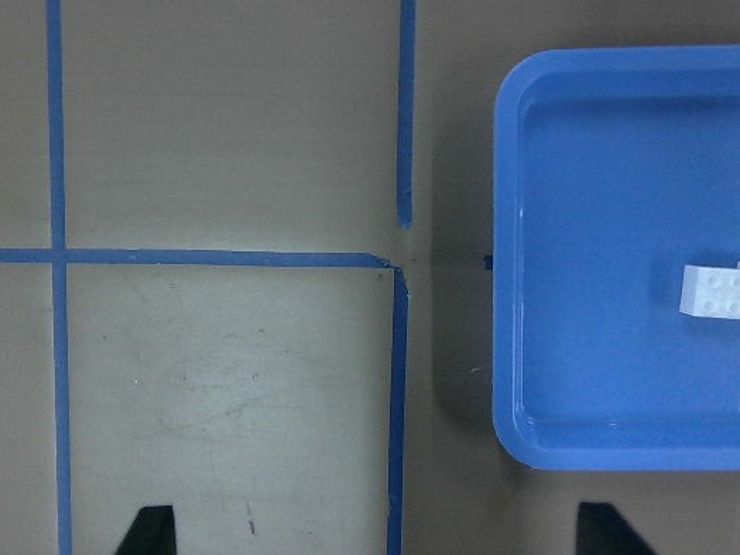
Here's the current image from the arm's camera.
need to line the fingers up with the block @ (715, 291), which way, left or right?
Right.

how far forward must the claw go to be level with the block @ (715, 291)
About 26.0 centimetres.

